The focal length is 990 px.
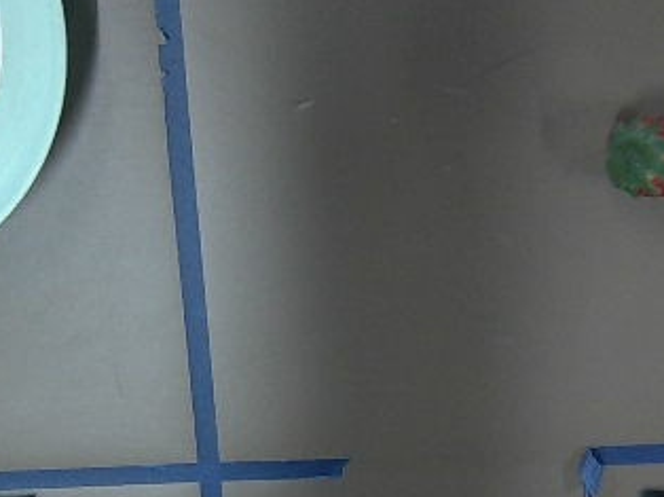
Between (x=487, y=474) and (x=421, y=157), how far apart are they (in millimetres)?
148

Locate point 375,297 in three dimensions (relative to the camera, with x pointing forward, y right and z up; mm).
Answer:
(414, 18, -20)

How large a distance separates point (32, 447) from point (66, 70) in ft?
0.556

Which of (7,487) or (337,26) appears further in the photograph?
(7,487)

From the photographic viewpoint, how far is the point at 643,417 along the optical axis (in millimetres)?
435

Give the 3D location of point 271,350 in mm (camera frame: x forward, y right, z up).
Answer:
(421, -26, -43)

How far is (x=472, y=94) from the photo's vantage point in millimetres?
389

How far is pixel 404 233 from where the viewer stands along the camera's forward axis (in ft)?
1.332

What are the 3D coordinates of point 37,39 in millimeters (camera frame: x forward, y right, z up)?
(363, -110, 78)

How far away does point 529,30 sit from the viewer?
0.382 m

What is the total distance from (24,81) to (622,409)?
11.13 inches

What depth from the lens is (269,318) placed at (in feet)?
1.366

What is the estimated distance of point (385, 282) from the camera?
0.412 m

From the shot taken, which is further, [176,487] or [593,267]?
[176,487]

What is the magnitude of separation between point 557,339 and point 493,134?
0.093 meters

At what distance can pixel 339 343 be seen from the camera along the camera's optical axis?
421mm

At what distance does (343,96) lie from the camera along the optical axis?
38.8cm

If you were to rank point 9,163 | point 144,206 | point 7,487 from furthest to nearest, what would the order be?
1. point 7,487
2. point 144,206
3. point 9,163

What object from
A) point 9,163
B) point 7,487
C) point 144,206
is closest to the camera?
point 9,163

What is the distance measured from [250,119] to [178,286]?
0.077 meters

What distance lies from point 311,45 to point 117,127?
0.273 feet

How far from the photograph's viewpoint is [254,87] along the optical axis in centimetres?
38.6

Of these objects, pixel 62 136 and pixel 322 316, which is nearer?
pixel 62 136
